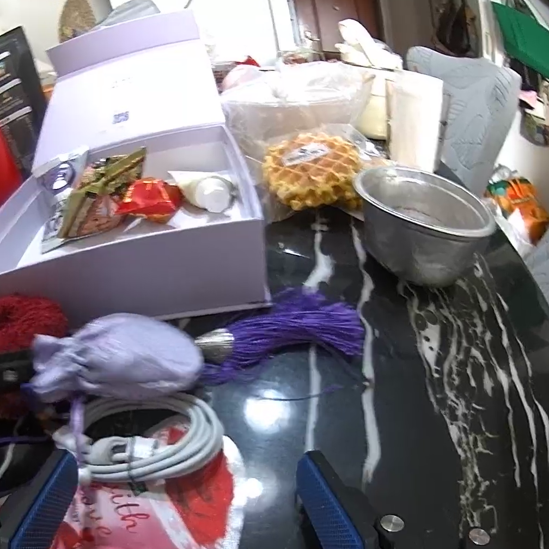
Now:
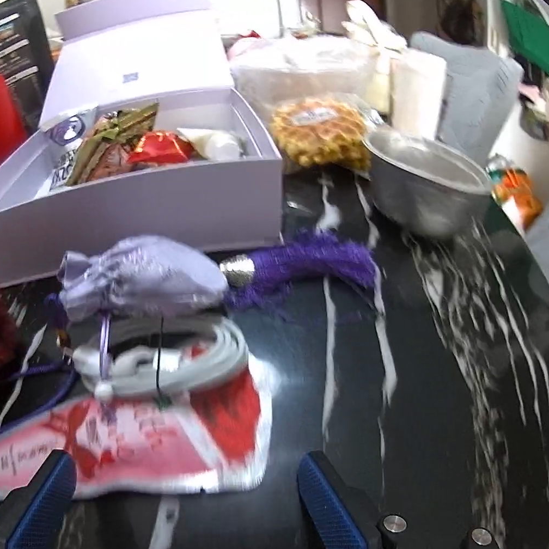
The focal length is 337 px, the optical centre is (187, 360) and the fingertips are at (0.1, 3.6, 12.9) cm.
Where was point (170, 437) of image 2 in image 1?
[144, 520]
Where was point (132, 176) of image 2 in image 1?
[113, 243]
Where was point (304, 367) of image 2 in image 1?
[282, 446]
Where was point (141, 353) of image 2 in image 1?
[115, 440]
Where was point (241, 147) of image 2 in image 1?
[232, 191]
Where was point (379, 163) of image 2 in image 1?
[373, 209]
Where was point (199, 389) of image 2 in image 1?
[172, 475]
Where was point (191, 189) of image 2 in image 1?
[173, 256]
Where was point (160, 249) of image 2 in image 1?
[130, 333]
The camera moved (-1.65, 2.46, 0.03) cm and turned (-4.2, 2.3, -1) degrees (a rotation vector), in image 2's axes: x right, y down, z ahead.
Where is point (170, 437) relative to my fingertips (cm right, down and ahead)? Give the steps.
In image 1: (144, 520)
Lens distortion: too large to triangulate
Depth ≈ 12.4 cm
Right of the camera = (x - centre x) * depth / focal length = (170 - 187) * 12.4 / 337 = -0.6 cm
Down from the camera = (y - centre y) * depth / focal length = (437 - 360) * 12.4 / 337 = 2.8 cm
From the fingertips = (right, down, depth) - fingertips = (-0.6, 2.8, 12.4) - (0.1, 3.6, 12.9) = (-0.7, -0.8, -0.5) cm
Between the fingers? yes
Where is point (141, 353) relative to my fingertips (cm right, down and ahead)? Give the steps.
In image 1: (115, 440)
Lens distortion: small
With the camera's turn undone = (115, 440) rotated by (4.2, -2.3, 1) degrees = (101, 414)
Parallax in y = 414 - 353 = 61 px
Pixels from centre = 414 - 360 = 54 px
Depth = (focal length * move down - pixels from centre * move ahead) / parallax = (337 * 2.46 - 54 * 0.03) / 61 = (829.02 - 1.62) / 61 = 827.4 / 61 = 13.6 cm
Right of the camera = (x - centre x) * depth / focal length = (141 - 187) * 13.6 / 337 = -1.9 cm
Down from the camera = (y - centre y) * depth / focal length = (353 - 360) * 13.6 / 337 = -0.3 cm
From the fingertips = (right, down, depth) - fingertips = (-1.9, -0.3, 13.6) - (0.1, 3.6, 12.9) = (-2.0, -3.9, 0.7) cm
Between the fingers? no
